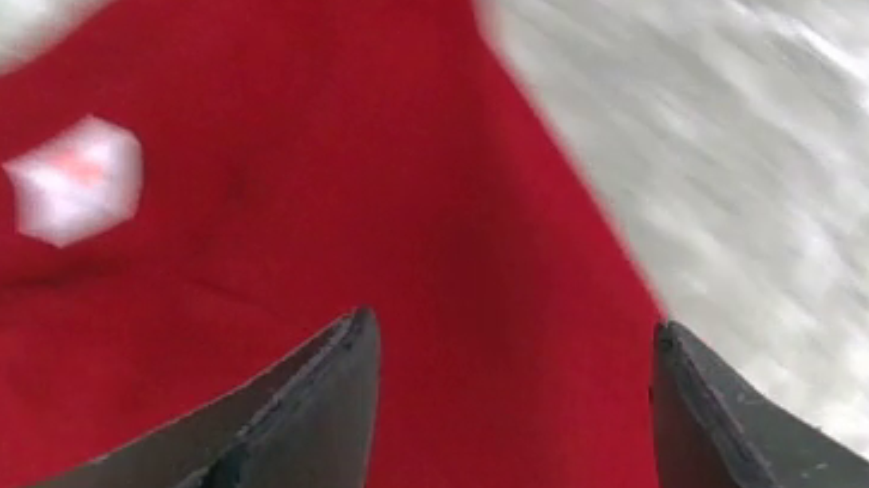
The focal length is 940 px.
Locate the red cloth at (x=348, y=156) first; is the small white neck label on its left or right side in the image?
left

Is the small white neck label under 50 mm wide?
yep

